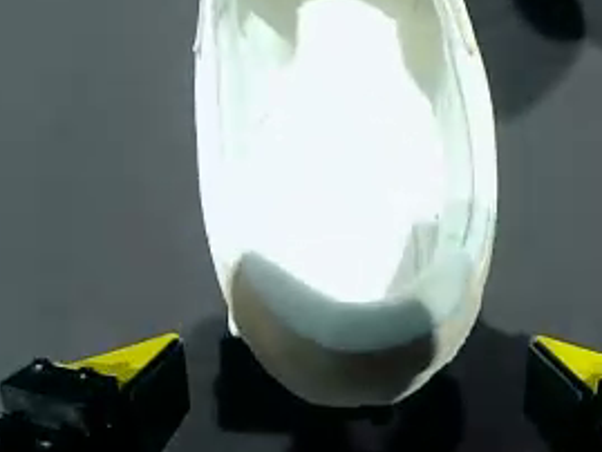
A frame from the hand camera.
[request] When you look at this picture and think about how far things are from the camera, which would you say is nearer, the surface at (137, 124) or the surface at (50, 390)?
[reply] the surface at (50, 390)
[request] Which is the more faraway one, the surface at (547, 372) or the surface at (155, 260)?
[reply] the surface at (155, 260)
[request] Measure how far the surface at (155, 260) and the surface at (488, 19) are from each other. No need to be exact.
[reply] 0.20 meters
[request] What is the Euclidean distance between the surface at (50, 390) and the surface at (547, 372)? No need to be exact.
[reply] 0.10 meters
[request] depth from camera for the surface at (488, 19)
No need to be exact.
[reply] 0.21 meters
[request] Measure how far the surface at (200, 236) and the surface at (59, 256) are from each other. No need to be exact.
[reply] 0.07 meters
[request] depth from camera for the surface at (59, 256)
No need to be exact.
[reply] 0.21 meters
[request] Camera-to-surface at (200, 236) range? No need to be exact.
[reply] 0.20 meters
